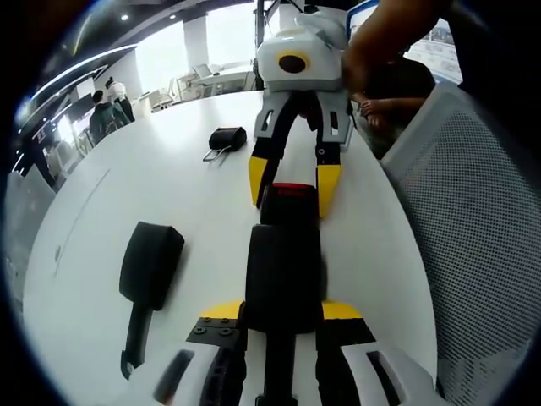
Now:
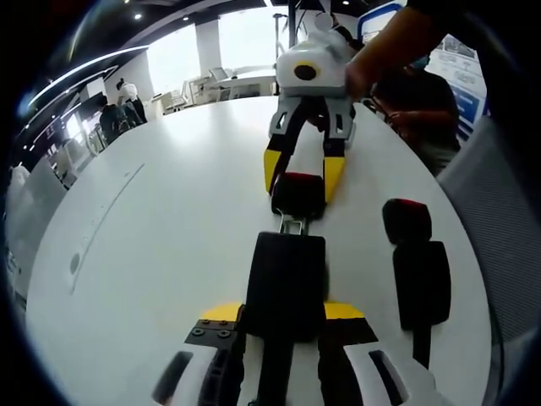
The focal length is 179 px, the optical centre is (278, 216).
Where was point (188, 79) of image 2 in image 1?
[176, 76]
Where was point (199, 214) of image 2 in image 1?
[129, 202]
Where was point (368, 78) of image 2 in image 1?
moved
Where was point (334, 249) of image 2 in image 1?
[203, 227]
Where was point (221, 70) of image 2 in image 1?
[206, 67]
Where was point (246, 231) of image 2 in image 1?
[149, 213]
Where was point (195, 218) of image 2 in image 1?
[126, 205]
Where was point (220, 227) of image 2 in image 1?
[136, 211]
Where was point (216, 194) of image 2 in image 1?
[143, 185]
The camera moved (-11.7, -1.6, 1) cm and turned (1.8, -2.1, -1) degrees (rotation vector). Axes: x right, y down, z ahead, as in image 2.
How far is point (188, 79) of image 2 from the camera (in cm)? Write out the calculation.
Match in image 1: (176, 76)
Lens distortion: too large to triangulate
Estimated depth ≈ 269.5 cm
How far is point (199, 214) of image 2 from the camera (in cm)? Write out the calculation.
Match in image 1: (129, 202)
Lens distortion: too large to triangulate
Estimated depth ≈ 18.7 cm
